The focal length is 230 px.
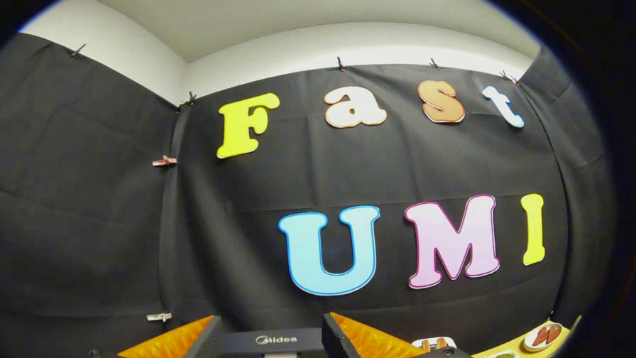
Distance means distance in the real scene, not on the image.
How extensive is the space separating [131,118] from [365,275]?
1.174m

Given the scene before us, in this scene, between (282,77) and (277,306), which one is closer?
(277,306)

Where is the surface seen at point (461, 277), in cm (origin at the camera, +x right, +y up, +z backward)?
(48.2, -31.7, -55.9)

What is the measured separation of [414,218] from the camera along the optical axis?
0.666 meters

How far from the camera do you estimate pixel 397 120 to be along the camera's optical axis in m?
0.803

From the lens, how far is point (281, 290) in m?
0.639

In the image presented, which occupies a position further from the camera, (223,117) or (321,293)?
(223,117)

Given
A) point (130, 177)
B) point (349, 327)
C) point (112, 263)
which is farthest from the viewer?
point (130, 177)

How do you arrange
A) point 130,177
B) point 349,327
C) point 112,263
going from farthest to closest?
point 130,177 → point 112,263 → point 349,327

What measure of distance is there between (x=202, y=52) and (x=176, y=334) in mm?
2010

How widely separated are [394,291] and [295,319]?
12.93 inches

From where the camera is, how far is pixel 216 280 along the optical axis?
2.236ft

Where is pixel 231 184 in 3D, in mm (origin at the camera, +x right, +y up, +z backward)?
(-331, -18, -833)

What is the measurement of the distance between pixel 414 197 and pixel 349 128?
1.183 feet

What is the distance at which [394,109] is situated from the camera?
2.688 feet

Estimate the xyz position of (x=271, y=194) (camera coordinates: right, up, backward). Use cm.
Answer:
(-16.3, -6.3, -78.7)

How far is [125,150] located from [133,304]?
2.284ft

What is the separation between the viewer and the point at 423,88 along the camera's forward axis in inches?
31.28

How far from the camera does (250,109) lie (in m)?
0.988

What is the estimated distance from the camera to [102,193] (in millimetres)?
523

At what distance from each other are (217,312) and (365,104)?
41.71 inches

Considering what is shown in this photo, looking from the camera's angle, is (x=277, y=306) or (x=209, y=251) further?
(x=209, y=251)

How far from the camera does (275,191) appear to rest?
0.788 m
